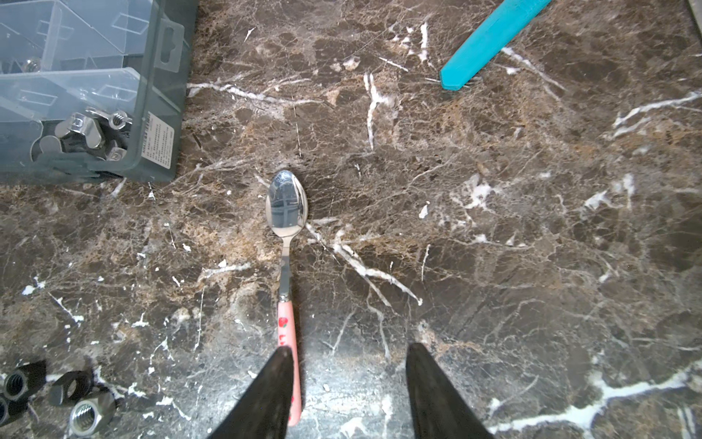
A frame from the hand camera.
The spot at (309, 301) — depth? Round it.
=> 20 cm
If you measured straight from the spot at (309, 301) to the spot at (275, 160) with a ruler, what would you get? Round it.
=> 12 cm
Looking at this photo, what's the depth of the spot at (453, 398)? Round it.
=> 7 cm
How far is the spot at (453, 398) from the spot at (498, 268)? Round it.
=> 15 cm
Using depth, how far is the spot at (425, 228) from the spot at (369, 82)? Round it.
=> 14 cm
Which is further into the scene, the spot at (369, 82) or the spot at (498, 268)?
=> the spot at (369, 82)
